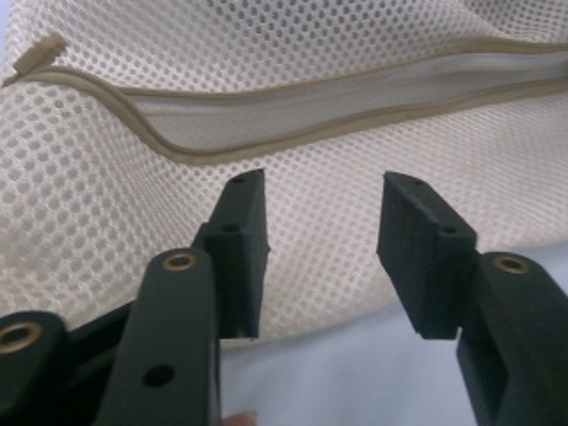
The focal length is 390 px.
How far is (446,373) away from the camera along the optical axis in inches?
5.09

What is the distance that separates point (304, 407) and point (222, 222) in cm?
7.2

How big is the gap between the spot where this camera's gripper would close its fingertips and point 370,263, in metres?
0.041

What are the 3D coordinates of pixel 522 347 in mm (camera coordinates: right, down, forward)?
(34, 19, 54)

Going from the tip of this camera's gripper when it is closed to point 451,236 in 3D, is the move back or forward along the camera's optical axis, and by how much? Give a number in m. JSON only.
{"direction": "back", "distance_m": 0.032}

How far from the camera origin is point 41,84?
0.114 meters

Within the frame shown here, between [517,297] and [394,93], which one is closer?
[517,297]

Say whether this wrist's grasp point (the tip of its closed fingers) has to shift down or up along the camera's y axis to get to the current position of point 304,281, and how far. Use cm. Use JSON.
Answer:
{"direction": "down", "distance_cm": 2.8}

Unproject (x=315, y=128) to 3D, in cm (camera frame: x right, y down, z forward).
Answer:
(1.4, -3.7, 16.9)

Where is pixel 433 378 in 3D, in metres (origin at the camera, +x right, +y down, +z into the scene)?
(0.051, 0.056, 0.128)

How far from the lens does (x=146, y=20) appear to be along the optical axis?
13.8 cm

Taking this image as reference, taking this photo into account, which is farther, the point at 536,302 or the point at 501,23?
the point at 501,23

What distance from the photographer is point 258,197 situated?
9.9 cm

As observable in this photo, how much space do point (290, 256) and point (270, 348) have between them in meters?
0.032

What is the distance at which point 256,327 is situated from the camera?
0.085 metres

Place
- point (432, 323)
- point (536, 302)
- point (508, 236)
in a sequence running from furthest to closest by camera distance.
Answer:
point (508, 236)
point (432, 323)
point (536, 302)

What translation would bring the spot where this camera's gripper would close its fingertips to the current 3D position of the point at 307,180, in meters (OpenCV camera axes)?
(0.001, -0.009, 0.050)

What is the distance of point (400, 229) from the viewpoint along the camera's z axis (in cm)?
9.4

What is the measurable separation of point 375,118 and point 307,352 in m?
0.108

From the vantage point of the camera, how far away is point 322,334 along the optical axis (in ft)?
0.435

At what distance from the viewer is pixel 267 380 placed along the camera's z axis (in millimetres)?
123

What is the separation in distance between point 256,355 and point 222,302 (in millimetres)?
54

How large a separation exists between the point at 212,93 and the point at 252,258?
0.089 meters

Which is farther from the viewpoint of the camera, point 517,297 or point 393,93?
point 393,93

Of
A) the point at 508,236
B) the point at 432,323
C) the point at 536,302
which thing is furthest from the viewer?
the point at 508,236

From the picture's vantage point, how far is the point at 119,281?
4.06 inches

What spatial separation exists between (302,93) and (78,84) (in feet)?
0.270
